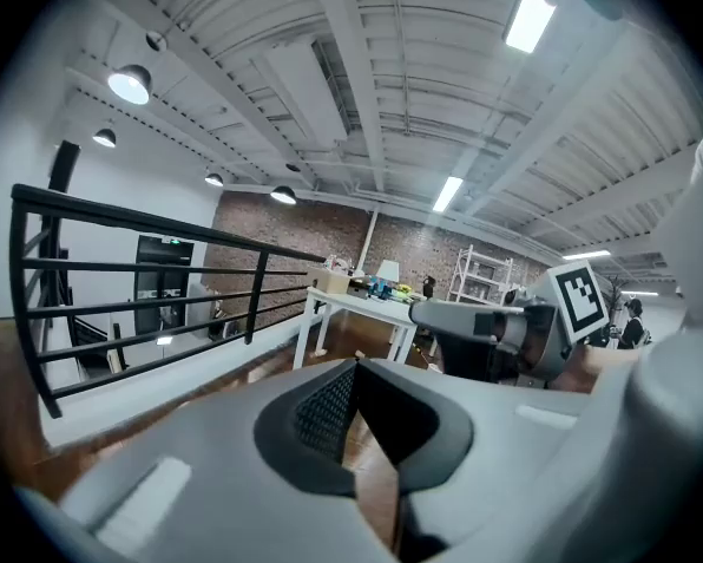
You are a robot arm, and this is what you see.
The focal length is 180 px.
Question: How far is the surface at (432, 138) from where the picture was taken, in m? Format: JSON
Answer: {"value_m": 1.94}

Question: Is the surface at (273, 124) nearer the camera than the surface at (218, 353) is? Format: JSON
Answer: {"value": false}

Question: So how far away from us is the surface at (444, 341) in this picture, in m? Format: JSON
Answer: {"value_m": 0.16}

